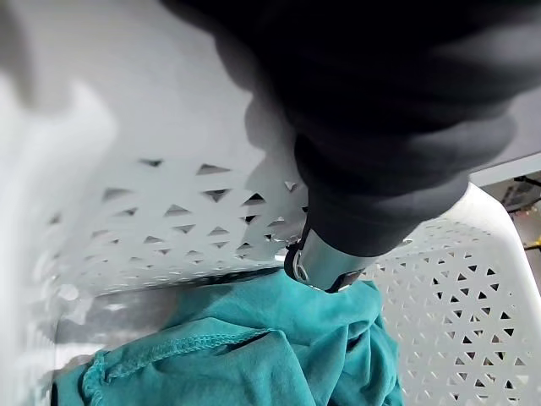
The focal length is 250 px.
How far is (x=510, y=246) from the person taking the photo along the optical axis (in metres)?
0.160

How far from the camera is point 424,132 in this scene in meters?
0.049

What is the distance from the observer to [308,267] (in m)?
0.097

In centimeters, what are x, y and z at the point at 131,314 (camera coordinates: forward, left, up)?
(16.1, 9.2, -6.4)

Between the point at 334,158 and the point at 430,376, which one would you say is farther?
the point at 430,376

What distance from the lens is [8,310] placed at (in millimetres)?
62

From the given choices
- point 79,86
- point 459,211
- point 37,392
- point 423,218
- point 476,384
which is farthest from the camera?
point 476,384

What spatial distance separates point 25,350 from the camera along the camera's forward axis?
0.255ft

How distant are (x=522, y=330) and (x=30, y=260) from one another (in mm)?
242

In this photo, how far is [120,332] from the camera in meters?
0.162

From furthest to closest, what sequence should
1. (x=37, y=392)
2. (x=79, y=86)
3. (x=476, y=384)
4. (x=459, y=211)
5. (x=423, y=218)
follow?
(x=476, y=384)
(x=459, y=211)
(x=37, y=392)
(x=423, y=218)
(x=79, y=86)

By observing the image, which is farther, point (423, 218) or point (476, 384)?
point (476, 384)

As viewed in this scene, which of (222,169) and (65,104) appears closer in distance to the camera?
(65,104)

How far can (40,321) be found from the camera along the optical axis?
3.67 inches

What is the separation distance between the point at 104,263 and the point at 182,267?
35 millimetres

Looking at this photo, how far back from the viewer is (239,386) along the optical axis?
12.2cm

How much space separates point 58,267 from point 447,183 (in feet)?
0.403

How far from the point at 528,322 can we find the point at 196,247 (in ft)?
0.659

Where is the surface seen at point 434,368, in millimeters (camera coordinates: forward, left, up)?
(183, -113, -112)

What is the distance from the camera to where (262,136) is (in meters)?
0.062

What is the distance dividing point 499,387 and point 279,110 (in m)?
0.219

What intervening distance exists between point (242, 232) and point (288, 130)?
5.0cm

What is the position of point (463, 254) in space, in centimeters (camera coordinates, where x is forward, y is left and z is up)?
(17.9, -13.1, -2.9)
